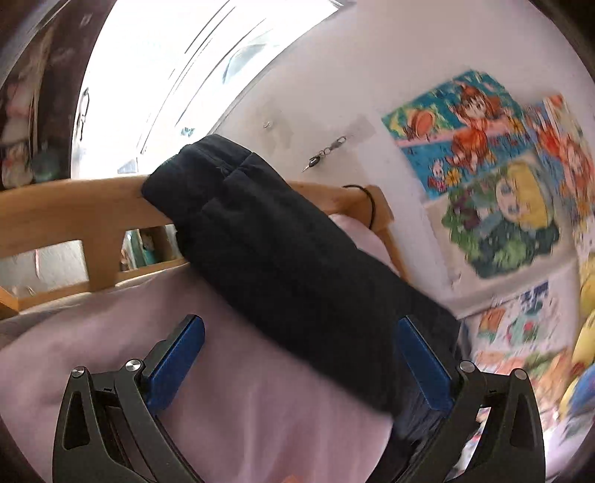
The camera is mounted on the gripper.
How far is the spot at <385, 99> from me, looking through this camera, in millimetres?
458 millimetres
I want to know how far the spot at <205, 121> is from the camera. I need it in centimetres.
89 centimetres
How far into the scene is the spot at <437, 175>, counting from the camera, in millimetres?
436 millimetres
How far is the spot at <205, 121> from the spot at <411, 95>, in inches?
36 inches
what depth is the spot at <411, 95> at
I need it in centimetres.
42 centimetres
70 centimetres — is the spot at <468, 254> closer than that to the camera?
yep
